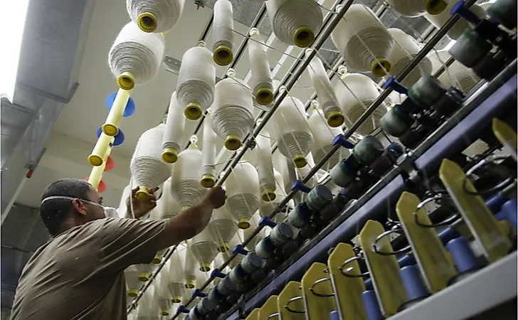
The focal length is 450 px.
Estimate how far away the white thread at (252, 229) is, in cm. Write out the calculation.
Edge pixels: (258, 211), (249, 250)
Physical span: about 14.9 cm
Apparent span = sqrt((258 - 249)^2 + (250 - 211)^2) = 40 px
Depth = focal length * physical span / apparent span = 450 * 14.9 / 40 = 167.6 cm
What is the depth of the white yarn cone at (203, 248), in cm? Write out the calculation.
Edge pixels: (194, 237), (210, 270)
Physical span: about 13.5 cm
Apparent span = sqrt((210 - 194)^2 + (270 - 237)^2) = 37 px
Depth = focal length * physical span / apparent span = 450 * 13.5 / 37 = 164.2 cm
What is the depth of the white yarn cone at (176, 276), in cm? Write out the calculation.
Edge pixels: (176, 249), (176, 303)
Physical span: about 22.8 cm
Apparent span = 303 - 249 = 54 px
Depth = focal length * physical span / apparent span = 450 * 22.8 / 54 = 190.0 cm
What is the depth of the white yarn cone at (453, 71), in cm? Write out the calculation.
Edge pixels: (429, 52), (473, 88)
Physical span: about 14.4 cm
Apparent span = sqrt((473 - 429)^2 + (88 - 52)^2) = 57 px
Depth = focal length * physical span / apparent span = 450 * 14.4 / 57 = 113.7 cm
